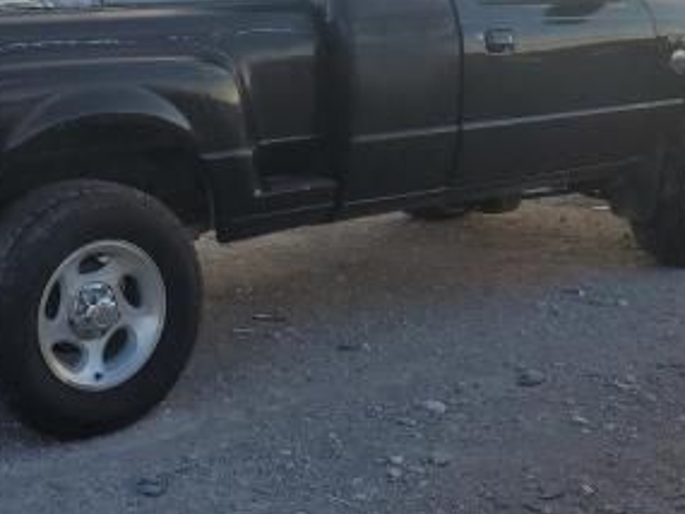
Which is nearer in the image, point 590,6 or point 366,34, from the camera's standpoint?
point 366,34

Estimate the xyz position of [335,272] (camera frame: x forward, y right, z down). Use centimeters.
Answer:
(641, -4, 8)

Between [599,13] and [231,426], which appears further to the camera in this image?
[599,13]

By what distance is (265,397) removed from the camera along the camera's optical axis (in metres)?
4.62

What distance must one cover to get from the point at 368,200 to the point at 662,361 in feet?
4.40

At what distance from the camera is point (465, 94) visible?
17.2 ft

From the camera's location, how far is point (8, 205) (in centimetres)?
400

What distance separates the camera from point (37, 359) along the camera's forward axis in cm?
393

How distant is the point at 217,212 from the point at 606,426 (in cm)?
159

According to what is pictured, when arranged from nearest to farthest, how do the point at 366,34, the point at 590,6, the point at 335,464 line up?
1. the point at 335,464
2. the point at 366,34
3. the point at 590,6

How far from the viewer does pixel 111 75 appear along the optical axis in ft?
13.2

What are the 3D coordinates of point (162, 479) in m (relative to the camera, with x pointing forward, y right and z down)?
(3.90, -0.58, 0.72)

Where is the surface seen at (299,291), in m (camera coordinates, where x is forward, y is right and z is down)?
(6.05, -0.22, 0.17)

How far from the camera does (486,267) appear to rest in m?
6.53

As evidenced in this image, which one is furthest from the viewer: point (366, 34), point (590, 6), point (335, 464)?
point (590, 6)

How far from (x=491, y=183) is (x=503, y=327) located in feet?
2.13

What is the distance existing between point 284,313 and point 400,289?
0.71 meters

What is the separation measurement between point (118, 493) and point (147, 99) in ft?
4.38

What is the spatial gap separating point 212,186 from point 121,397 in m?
0.85

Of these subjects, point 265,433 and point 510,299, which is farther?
point 510,299

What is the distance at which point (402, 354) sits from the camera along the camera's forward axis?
5.15 metres

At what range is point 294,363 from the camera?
5006 millimetres

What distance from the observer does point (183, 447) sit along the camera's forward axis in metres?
4.14
